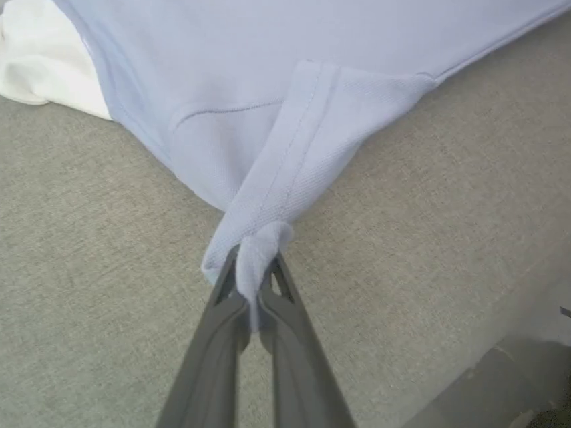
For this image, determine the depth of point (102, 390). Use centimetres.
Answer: 14.8 cm
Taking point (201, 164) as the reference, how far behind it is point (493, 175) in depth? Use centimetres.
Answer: 6.2 cm
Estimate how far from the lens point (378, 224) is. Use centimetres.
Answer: 20.2 cm
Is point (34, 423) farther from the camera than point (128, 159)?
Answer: no
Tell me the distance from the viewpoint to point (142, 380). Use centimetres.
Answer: 15.2 cm
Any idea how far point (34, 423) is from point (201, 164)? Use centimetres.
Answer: 14.8 cm
